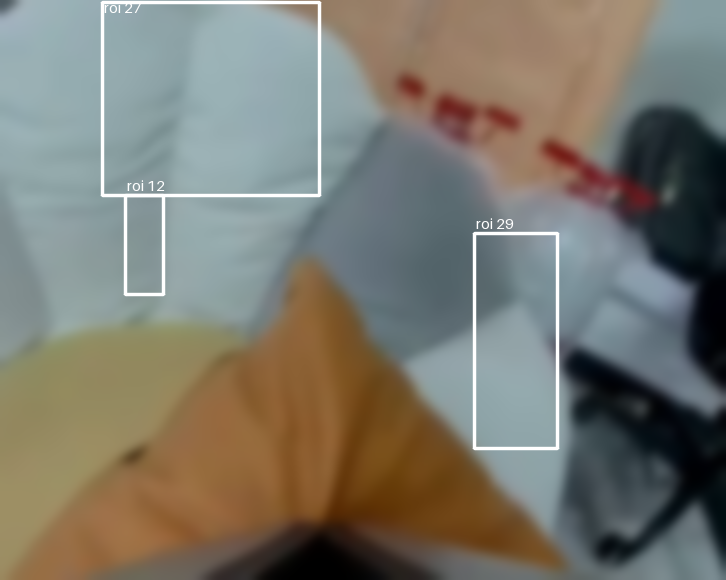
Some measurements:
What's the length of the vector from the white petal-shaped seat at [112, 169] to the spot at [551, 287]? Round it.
I get 62 cm.
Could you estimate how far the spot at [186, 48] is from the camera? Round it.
I'd estimate 34 cm.
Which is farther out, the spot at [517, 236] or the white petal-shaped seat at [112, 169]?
The spot at [517, 236] lies farther out.
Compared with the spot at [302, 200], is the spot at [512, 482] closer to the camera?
Yes.
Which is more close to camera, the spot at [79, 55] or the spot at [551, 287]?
The spot at [79, 55] is closer to the camera.
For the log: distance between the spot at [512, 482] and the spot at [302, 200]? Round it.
Best guess: 36 cm.
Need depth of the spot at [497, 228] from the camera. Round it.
43 cm or so.
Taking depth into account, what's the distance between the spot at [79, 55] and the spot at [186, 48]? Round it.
Looks like 11 cm.
